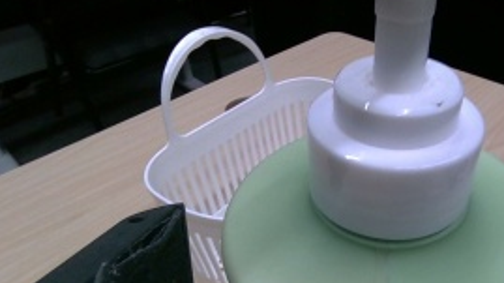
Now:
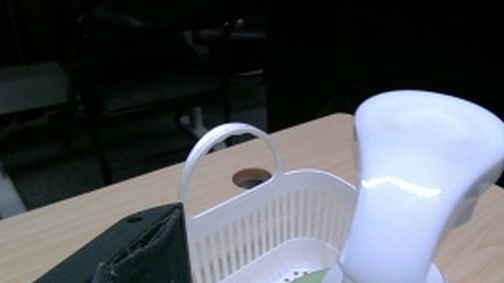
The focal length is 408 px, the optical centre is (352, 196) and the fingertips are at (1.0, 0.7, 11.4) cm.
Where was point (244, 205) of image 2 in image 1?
[237, 120]
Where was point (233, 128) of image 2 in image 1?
[209, 32]
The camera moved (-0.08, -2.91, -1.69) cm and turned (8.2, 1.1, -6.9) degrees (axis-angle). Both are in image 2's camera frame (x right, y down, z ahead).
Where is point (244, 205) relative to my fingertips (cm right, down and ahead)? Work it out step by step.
Match in image 1: (237, 120)
Lens distortion: small
With the camera's turn undone = (237, 120) rotated by (-8.2, -1.1, 6.9) degrees = (237, 165)
Shift in y = 165 - 205 = -40 px
Pixels from centre = 165 - 196 = -31 px
Depth = (focal length * move down - pixels from centre * move ahead) / shift = (408 * (-2.91) - (-31) * (-1.69)) / (-40) = (-1187.28 - 52.39) / (-40) = -1239.67 / (-40) = 31.0 cm
Right of the camera = (x - centre x) * depth / focal length = (244 - 352) * 31.0 / 408 = -8.2 cm
Down from the camera = (y - centre y) * depth / focal length = (205 - 196) * 31.0 / 408 = 0.7 cm
From the fingertips = (right, down, depth) - fingertips = (-8.2, 0.7, 31.0) - (1.0, 0.7, 11.4) = (-9.2, 0.0, 19.6) cm
If I closed now, would that point be between the fingertips? no
